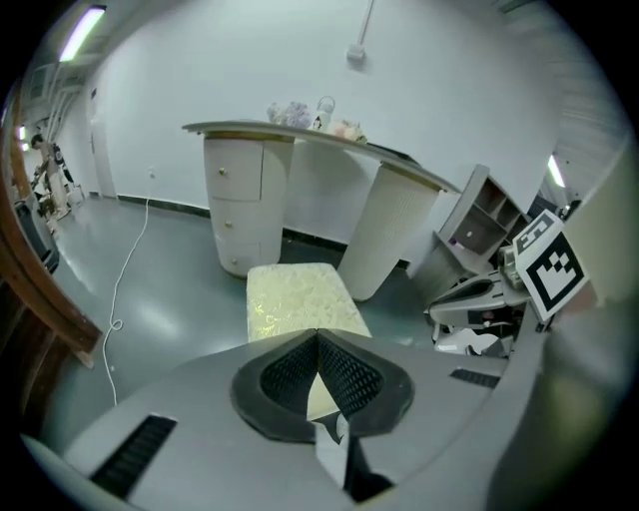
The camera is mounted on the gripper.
i need the depth for the stool at <301, 298>
Round it. Write numbers in words.
Answer: Thirty-three centimetres
How far away does point <219, 255> sit from the point where this was shot? Round it. Write numbers in words.
Answer: Seventy-seven centimetres
Point <319, 139> or point <383, 215>: which one is nearer the camera?
Answer: Point <319, 139>
